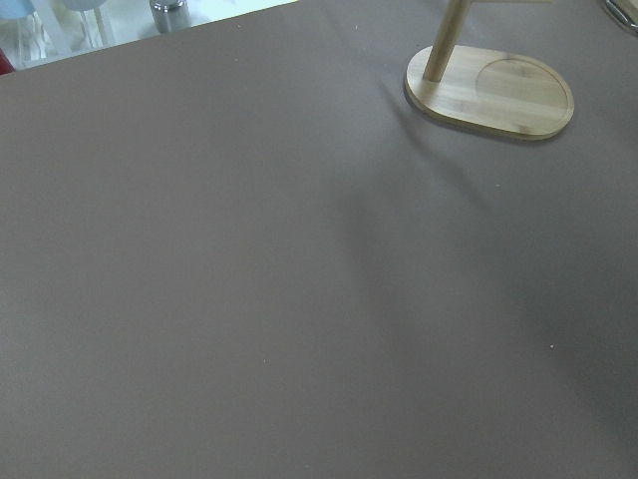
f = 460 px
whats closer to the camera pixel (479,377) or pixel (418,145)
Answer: Pixel (479,377)
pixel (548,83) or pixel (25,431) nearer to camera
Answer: Pixel (25,431)
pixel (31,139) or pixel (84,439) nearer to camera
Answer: Pixel (84,439)
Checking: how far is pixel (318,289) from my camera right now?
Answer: 46.8 cm
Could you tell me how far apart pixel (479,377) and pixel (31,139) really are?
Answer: 54.5 cm
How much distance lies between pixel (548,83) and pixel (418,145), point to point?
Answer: 21.0 cm
